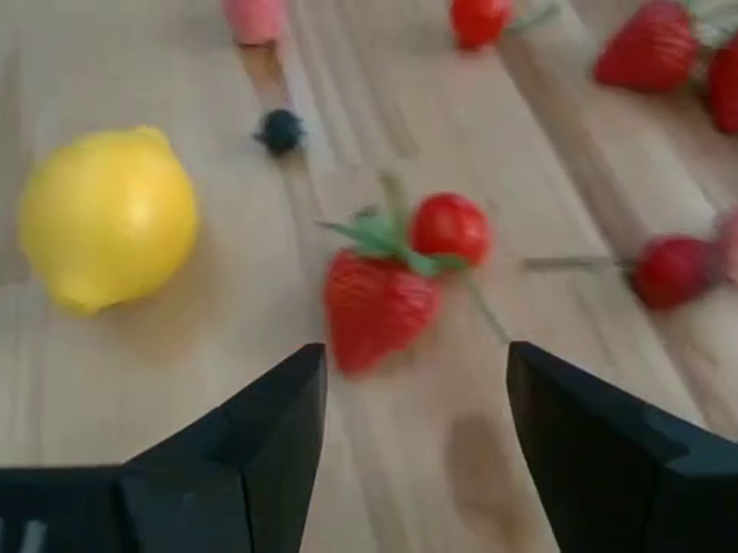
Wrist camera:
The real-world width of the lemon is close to 1.8 in.
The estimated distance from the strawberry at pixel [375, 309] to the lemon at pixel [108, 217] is 2.8 in.
